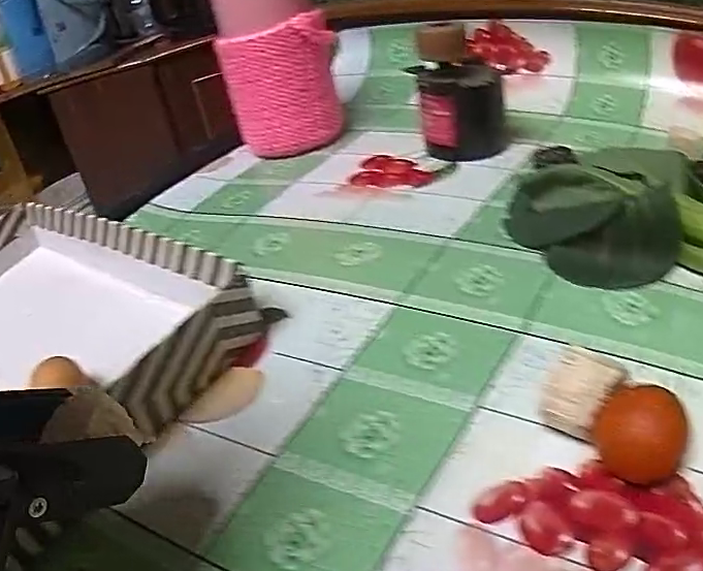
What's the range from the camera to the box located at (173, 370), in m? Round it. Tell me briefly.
The depth of the box located at (173, 370) is 0.24 meters.
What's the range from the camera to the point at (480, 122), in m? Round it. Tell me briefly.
The depth of the point at (480, 122) is 0.40 meters.
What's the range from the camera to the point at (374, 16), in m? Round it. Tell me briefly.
The depth of the point at (374, 16) is 1.26 meters.
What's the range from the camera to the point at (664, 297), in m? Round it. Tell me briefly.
The depth of the point at (664, 297) is 0.26 meters.
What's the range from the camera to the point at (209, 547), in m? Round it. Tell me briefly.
The depth of the point at (209, 547) is 0.19 meters.
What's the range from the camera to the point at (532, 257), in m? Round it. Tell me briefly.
The depth of the point at (532, 257) is 0.30 meters.
